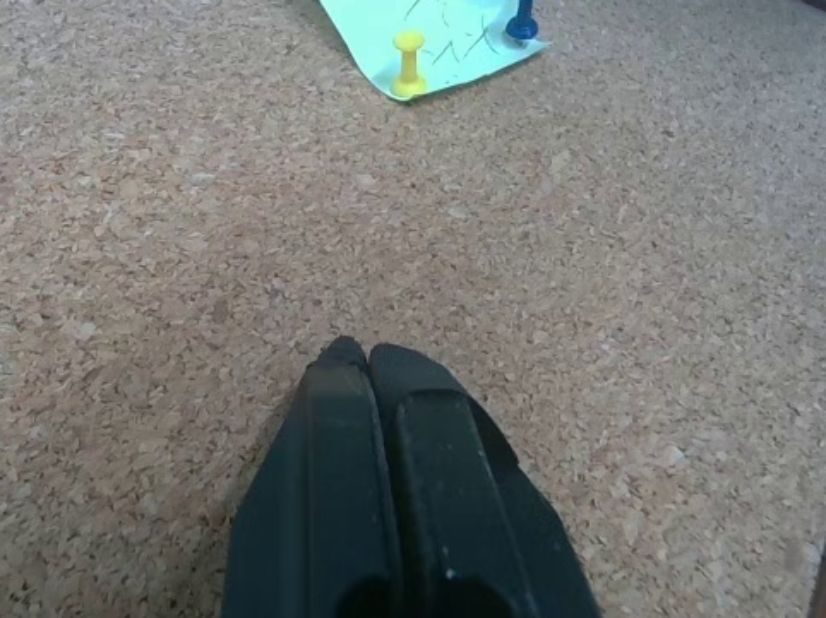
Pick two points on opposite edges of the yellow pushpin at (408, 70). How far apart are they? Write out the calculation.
Actual size ≈ 1.4 cm
Edge pixels: (408, 29), (408, 96)
Size in pixels = 96 - 29 = 67 px
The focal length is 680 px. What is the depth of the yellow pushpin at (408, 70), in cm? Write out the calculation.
Depth = focal length * actual size / size in pixels = 680 * 1.4 / 67 = 14.2 cm
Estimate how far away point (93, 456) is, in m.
0.093
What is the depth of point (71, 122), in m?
0.129
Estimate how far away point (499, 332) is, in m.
0.117
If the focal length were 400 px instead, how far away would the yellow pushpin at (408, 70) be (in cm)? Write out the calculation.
Depth = focal length * actual size / size in pixels = 400 * 1.4 / 67 = 8.4 cm
